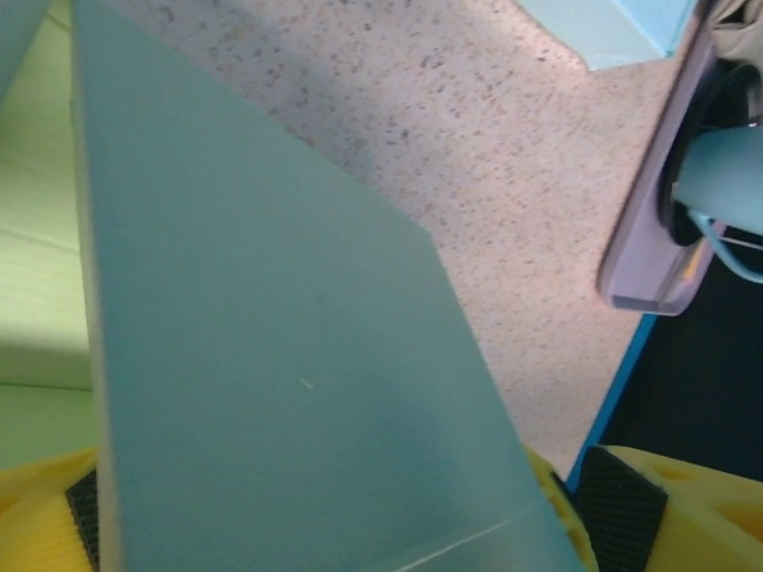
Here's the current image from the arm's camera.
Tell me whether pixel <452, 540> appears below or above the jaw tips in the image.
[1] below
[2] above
1
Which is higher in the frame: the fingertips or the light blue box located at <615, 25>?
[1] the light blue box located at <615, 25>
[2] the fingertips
1
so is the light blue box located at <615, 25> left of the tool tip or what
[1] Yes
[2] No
2
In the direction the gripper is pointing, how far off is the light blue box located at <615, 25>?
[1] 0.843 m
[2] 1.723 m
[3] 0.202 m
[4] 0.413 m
3
